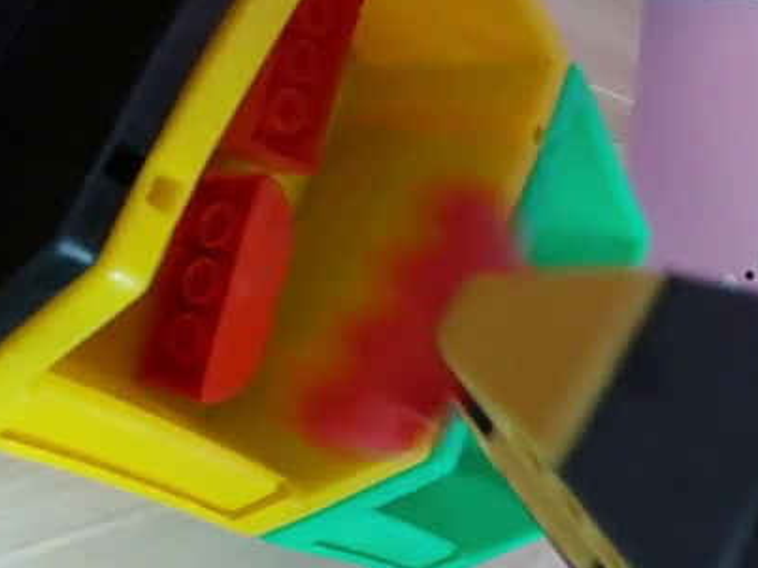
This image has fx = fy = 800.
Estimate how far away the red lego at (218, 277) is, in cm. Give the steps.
Real span ≈ 6.2 cm
Edge pixels: (189, 397), (245, 173)
Span in pixels = √((245 − 189)² + (397 − 173)²) = 231 px
Distance from the camera = focal length × real span / span in pixels = 800 × 6.2 / 231 = 21.5 cm
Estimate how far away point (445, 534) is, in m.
0.323
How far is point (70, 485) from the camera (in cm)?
21.0
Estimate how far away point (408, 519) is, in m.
0.292
